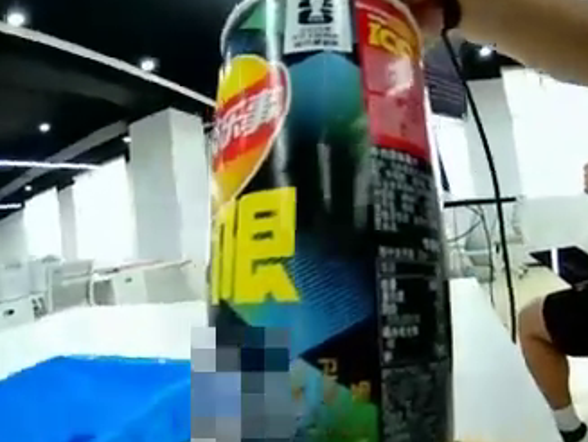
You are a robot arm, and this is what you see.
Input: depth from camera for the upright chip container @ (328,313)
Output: 6.9 cm
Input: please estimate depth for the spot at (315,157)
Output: 7.6 cm
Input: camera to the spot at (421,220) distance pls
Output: 7.8 cm
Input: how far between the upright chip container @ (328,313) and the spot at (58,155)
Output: 623.2 cm
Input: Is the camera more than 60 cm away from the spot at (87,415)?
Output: No
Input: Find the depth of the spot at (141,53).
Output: 323.7 cm
